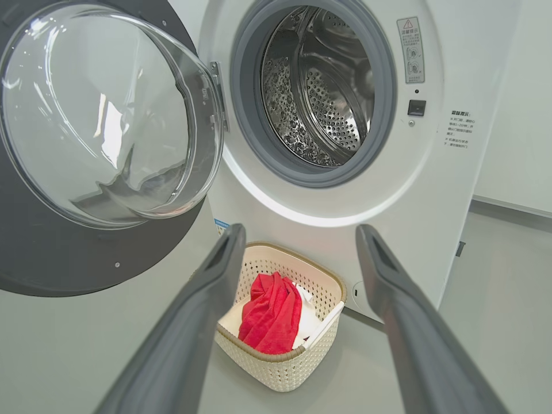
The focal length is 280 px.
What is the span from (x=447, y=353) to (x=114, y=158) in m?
0.395

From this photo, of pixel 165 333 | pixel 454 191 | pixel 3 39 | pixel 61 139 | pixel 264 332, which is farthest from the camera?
pixel 264 332

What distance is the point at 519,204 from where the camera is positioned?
0.822 meters

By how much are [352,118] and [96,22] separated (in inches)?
14.10

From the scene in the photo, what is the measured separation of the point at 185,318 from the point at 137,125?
376mm

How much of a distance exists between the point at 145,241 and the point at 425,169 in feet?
1.377

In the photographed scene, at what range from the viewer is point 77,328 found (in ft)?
2.114

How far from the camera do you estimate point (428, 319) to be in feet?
0.224

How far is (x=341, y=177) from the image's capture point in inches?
19.26

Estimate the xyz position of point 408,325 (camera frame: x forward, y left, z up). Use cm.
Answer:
(6.8, -3.4, -3.0)

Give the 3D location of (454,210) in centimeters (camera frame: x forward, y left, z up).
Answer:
(38.8, -25.3, -0.5)

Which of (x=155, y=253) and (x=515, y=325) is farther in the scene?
(x=515, y=325)

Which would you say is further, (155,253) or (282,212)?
(282,212)

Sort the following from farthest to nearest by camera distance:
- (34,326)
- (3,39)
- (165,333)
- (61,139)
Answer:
(34,326)
(61,139)
(3,39)
(165,333)

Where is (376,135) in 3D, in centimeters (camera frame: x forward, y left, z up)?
(42.7, -15.1, 10.8)

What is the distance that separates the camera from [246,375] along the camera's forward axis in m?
0.519

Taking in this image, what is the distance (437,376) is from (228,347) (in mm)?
484

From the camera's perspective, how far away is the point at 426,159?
0.386m

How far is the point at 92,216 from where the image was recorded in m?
0.344

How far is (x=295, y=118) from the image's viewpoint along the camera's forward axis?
514 millimetres

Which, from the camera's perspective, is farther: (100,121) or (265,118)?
(265,118)

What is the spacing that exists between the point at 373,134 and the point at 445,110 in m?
0.105

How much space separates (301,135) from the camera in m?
0.519
